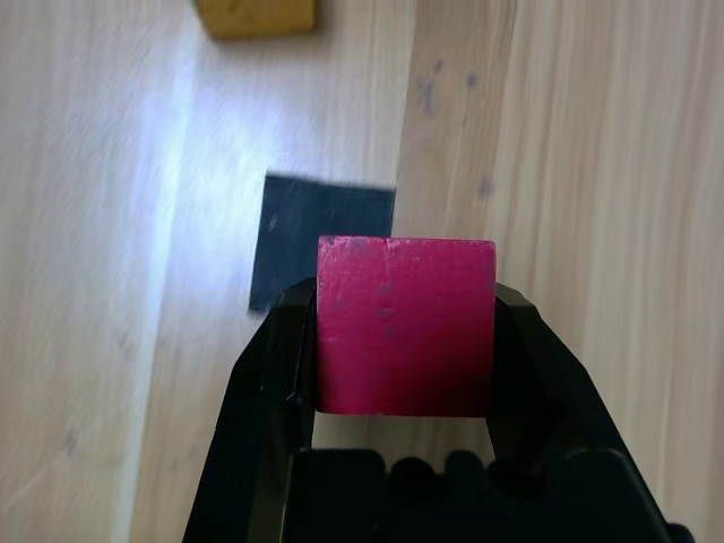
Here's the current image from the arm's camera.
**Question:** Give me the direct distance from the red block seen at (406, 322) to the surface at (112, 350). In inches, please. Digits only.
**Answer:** 4.7

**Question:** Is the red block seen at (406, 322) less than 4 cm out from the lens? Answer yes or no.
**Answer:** no

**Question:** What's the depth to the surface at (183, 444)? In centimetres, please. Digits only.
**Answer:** 16.1

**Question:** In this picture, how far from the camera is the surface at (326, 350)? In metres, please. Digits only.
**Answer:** 0.096

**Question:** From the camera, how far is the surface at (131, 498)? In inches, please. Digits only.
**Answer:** 6.3

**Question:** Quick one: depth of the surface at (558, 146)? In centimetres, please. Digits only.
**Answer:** 17.4

